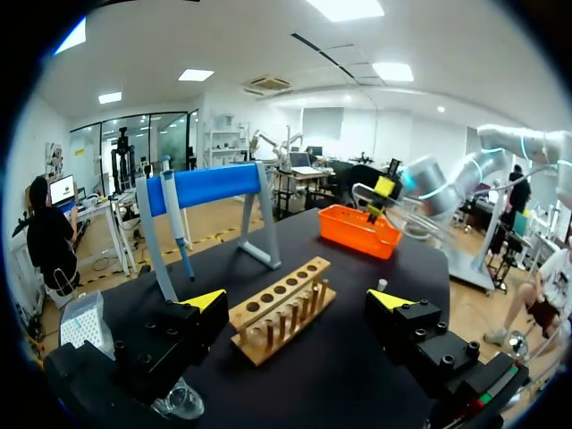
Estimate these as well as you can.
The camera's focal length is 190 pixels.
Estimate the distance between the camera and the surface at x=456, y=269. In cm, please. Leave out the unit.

152

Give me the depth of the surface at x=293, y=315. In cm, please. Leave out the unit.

30

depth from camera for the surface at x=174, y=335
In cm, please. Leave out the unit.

5

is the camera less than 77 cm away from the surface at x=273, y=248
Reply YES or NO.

YES

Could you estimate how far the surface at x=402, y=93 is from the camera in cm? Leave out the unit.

265

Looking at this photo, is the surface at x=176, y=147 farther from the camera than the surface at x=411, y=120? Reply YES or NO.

YES

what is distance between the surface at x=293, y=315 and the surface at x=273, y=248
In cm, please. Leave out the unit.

22

